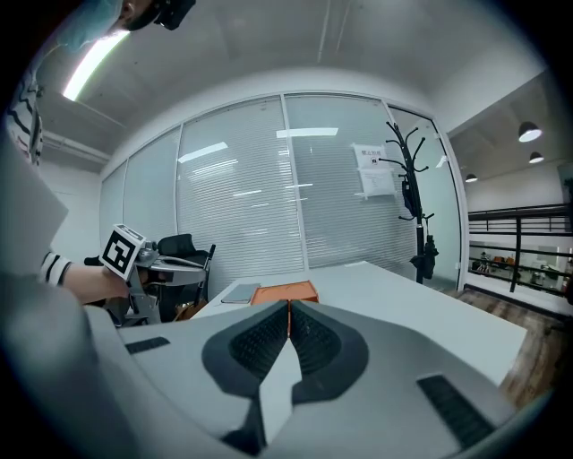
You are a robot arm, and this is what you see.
Measured from the camera, the spot at pixel column 274, row 255 is 39.6 in away.
Given the spot at pixel column 397, row 268 and the box near column 286, row 292, the farther one from the lens is the spot at pixel column 397, row 268.
Looking through the camera, the spot at pixel column 242, row 286 is about 30.8 in away.
Depth comparison of the spot at pixel column 208, row 312 and the spot at pixel column 279, row 337: the farther is the spot at pixel column 208, row 312.
Looking through the camera, the spot at pixel column 286, row 229 is about 39.5 in away.
